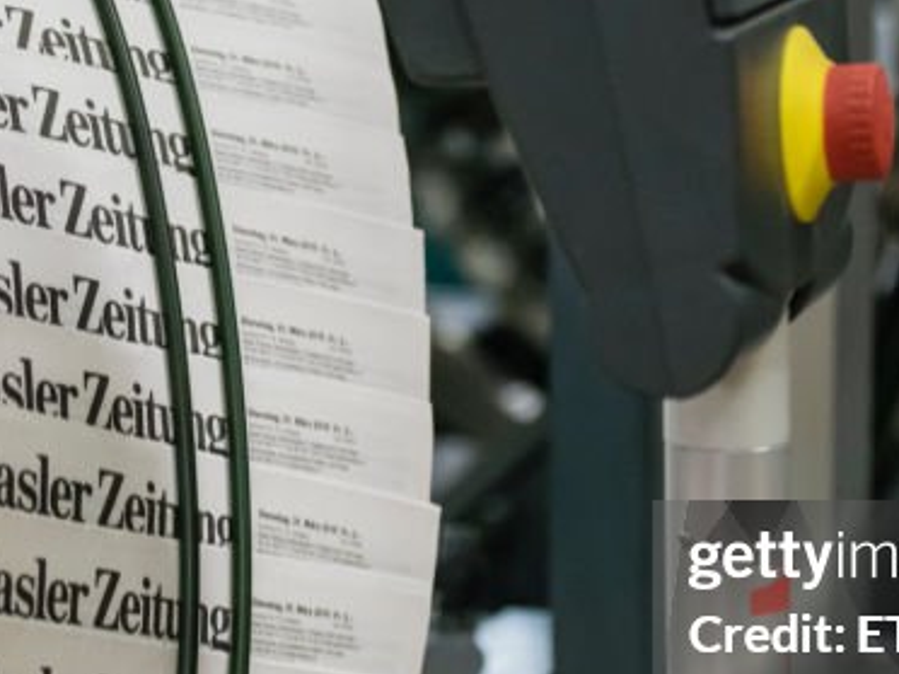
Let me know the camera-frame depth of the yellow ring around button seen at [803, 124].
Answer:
166 cm
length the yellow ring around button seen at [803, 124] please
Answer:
6 cm
